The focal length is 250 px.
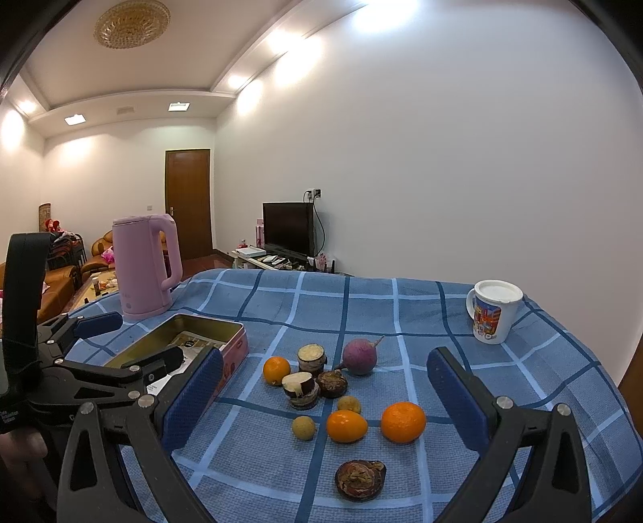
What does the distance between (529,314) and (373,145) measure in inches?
57.28

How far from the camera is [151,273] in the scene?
1.467ft

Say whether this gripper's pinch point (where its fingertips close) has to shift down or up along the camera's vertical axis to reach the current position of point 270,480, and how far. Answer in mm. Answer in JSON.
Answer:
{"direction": "down", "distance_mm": 148}

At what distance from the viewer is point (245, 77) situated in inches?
96.48

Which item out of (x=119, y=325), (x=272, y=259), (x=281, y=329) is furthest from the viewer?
(x=272, y=259)

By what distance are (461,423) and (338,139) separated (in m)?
1.95

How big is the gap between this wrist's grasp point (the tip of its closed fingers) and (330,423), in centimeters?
13.8

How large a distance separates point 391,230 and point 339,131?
0.87 m

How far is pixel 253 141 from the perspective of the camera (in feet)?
8.71

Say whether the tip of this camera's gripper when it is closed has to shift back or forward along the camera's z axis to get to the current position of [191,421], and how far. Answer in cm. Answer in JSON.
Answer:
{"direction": "back", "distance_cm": 5.7}

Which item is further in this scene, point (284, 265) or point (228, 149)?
point (228, 149)

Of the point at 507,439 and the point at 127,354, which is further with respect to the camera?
the point at 127,354

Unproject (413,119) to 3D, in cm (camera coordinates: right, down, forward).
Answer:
(53.4, -95.0, 119.6)

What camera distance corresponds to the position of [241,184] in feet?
9.97

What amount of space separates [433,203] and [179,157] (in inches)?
166.08

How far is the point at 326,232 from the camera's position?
1.98m

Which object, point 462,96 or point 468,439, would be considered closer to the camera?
point 468,439

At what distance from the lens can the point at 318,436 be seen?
0.22 meters

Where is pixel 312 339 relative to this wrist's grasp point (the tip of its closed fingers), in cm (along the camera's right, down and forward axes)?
(-2.2, 6.9, 28.4)

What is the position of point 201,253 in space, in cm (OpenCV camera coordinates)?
(-229.8, -44.8, 416.6)

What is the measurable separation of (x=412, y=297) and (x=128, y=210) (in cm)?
451.7

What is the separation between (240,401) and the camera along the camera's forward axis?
10.25 inches

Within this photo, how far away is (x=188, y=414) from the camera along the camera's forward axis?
0.07 meters

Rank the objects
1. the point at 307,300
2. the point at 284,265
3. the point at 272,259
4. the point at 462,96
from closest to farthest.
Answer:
the point at 307,300 → the point at 462,96 → the point at 284,265 → the point at 272,259

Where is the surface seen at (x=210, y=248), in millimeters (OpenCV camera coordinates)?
(-2152, -536, 4270)

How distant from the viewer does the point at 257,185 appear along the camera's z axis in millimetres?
2725

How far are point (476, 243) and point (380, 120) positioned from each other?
98.7 centimetres
